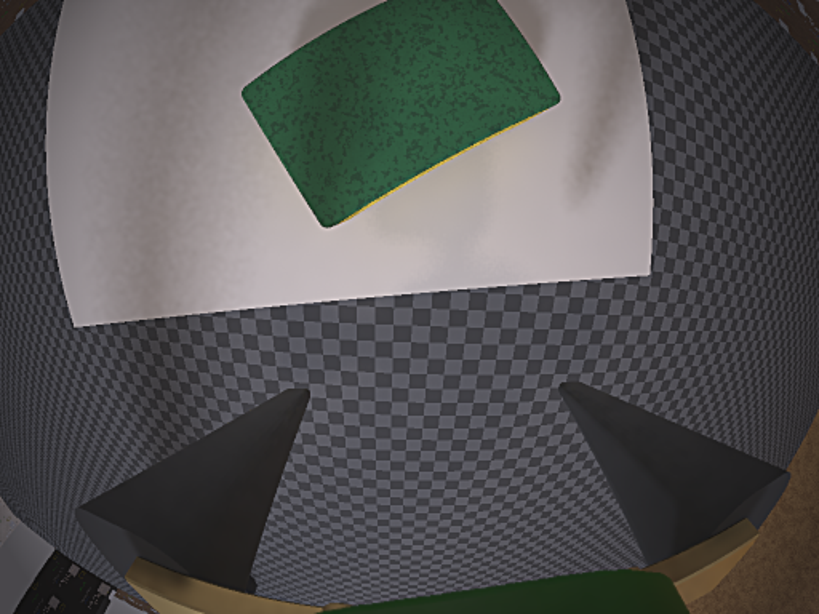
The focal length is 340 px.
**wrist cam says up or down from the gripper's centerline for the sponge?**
up

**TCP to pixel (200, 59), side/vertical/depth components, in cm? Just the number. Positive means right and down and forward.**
[-11.1, -14.4, +4.2]

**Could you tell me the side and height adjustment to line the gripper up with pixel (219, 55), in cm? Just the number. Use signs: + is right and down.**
[-10.0, -14.4]

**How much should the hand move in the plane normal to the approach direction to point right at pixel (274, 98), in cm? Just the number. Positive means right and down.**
[-5.5, -10.1]

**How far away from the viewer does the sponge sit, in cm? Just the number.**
9.5

